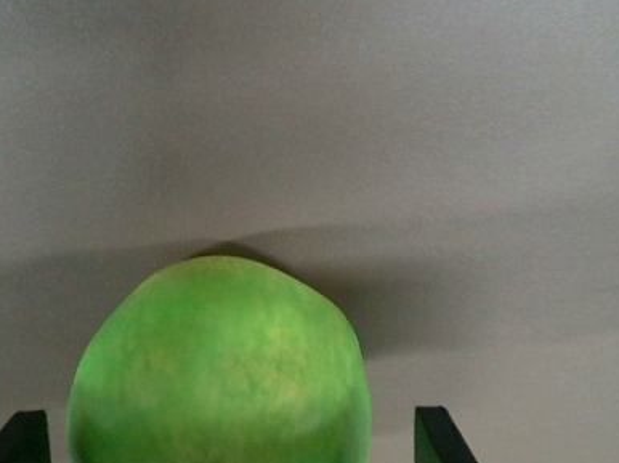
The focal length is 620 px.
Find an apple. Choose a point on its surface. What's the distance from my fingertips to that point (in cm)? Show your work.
Where the fingertips would meet: pixel (232, 420), depth ≈ 16.4 cm
Apple: pixel (217, 423), depth ≈ 13.1 cm
Ahead = object depth − fingertip depth = 13.1 − 16.4 = -3.3 cm
Right of the fingertips ≈ -0.1 cm
Down from the fingertips ≈ -1.1 cm
Distance = √(ahead² + right² + down²) = √((-3.3)² + (-0.1)² + (-1.1)²) = 3.5 cm
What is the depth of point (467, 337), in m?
0.196
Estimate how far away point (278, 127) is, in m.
0.170
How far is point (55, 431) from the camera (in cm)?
21.7
